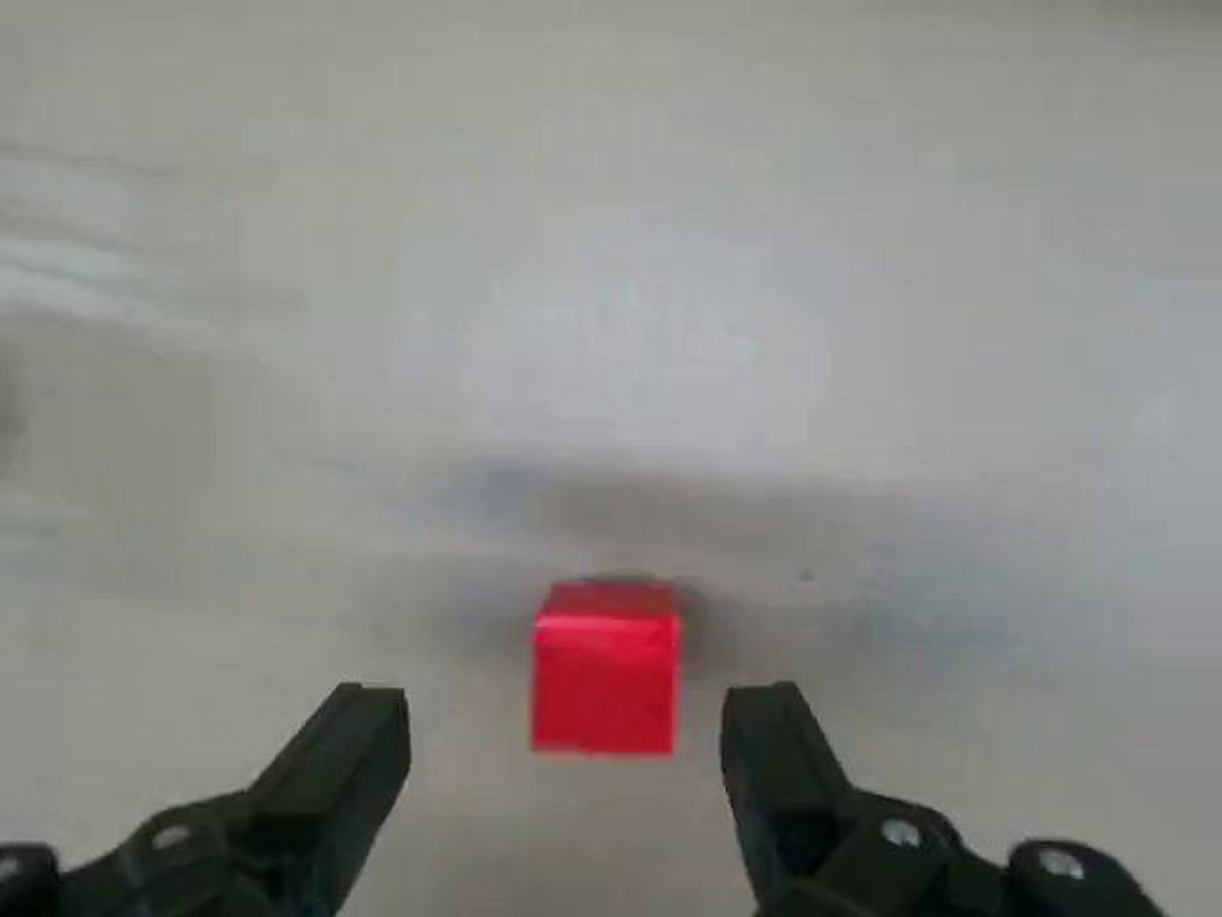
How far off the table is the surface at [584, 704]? 4.0 inches
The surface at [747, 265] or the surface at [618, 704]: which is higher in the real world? the surface at [618, 704]
